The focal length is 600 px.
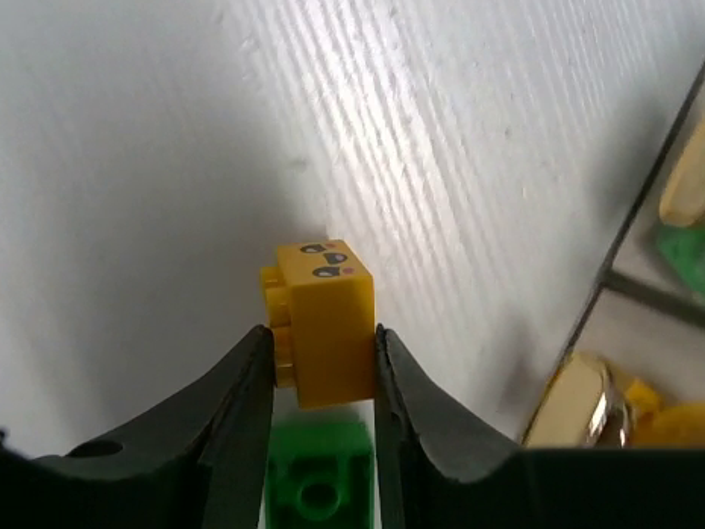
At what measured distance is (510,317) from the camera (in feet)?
0.620

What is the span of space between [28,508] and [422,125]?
0.153 meters

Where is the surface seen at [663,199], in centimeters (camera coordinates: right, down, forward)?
(8.5, -1.8, 16.1)

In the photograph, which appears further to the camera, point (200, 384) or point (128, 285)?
point (128, 285)

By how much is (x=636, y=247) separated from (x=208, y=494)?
0.500ft

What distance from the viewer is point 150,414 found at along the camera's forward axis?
0.293ft

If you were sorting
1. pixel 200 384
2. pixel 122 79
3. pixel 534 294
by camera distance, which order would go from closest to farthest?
pixel 200 384 → pixel 122 79 → pixel 534 294

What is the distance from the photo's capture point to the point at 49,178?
0.163 meters

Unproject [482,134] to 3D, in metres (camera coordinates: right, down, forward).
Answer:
(0.038, -0.038, 0.176)

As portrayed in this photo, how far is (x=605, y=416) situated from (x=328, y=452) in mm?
74

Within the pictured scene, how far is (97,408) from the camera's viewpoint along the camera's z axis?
0.178 metres

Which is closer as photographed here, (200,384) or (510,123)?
(200,384)

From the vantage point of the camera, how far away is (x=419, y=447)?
0.075 m

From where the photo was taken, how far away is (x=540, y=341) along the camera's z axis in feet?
0.630

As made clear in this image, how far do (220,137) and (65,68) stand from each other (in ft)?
0.144

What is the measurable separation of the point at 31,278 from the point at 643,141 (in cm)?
18.7

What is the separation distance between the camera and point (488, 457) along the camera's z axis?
2.79 inches

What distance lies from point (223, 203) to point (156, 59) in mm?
42

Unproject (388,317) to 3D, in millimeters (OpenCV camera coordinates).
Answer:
(11, 16, 184)

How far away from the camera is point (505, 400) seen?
0.195 metres

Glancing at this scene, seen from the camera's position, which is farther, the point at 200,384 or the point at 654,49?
the point at 654,49

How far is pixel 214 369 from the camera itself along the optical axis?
0.364 ft

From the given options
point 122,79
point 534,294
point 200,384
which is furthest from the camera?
point 534,294
